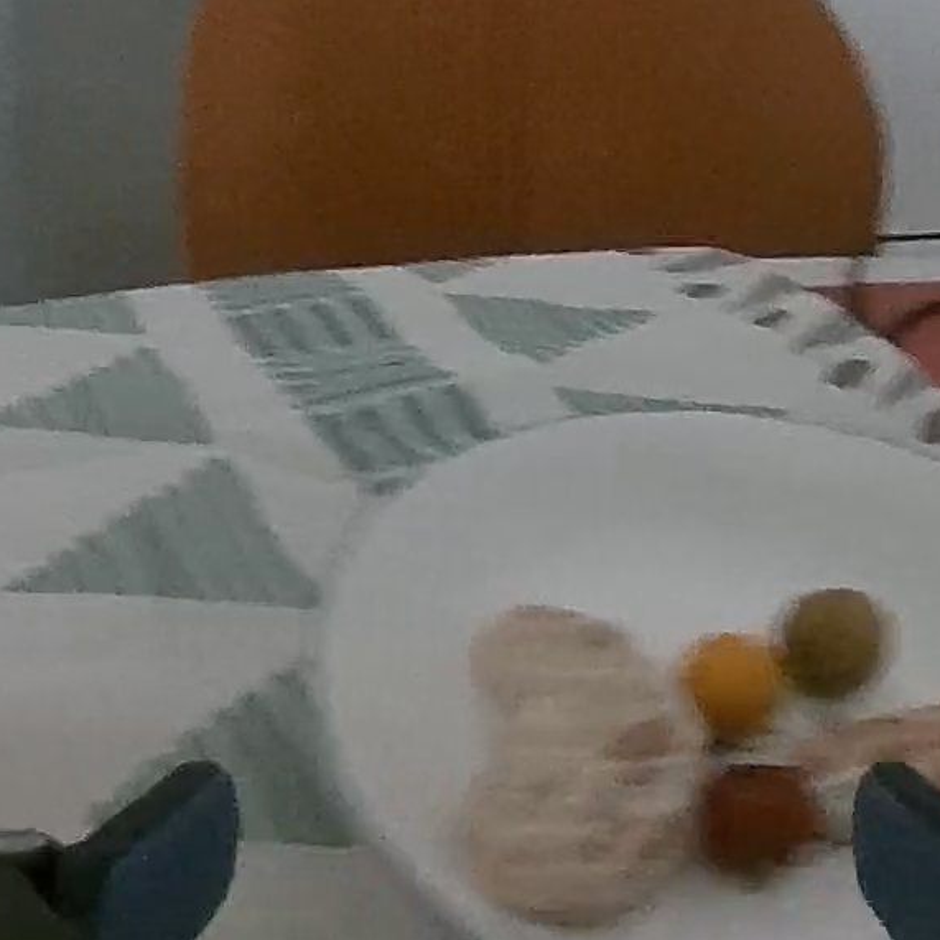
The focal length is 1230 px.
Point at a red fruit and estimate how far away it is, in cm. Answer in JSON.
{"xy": [754, 822], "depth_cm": 22.6}
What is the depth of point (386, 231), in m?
0.67
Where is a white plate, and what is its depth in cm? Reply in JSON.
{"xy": [894, 514], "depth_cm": 31.5}
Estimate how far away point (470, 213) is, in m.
0.72
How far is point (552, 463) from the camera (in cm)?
30.4
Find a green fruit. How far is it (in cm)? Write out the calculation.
Location: (837, 641)
Endpoints: (834, 588), (834, 703)
Apparent size = 703 − 588 = 115 px
Actual size ≈ 2.7 cm
Distance from the camera = focal length × actual size / apparent size = 1230 × 2.7 / 115 = 28.9 cm
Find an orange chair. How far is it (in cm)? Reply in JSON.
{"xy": [516, 69], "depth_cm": 72.8}
